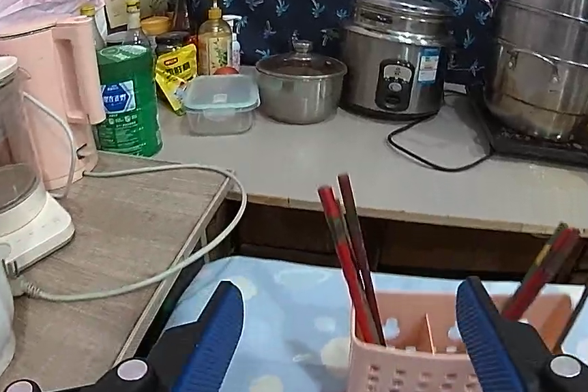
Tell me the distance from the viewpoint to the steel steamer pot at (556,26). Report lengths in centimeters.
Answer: 66.5 centimeters
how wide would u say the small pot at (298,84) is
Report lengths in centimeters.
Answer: 17.5 centimeters
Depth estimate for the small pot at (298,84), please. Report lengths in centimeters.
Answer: 79.8 centimeters
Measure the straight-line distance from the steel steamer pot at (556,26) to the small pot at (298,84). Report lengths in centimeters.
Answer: 50.4 centimeters
